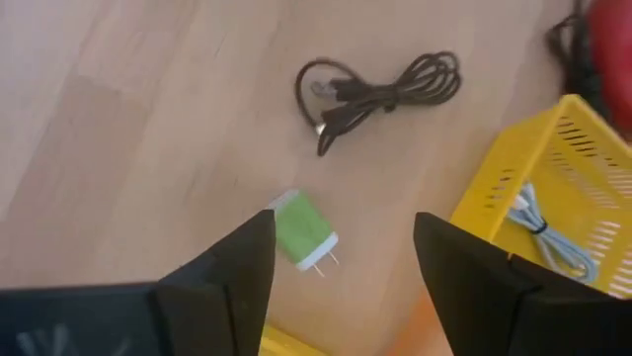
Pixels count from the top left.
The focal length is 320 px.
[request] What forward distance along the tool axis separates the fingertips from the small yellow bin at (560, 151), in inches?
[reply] About 5.4 inches along the axis.
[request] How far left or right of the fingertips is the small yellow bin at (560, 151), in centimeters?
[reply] 17.5 centimeters right, more or less.
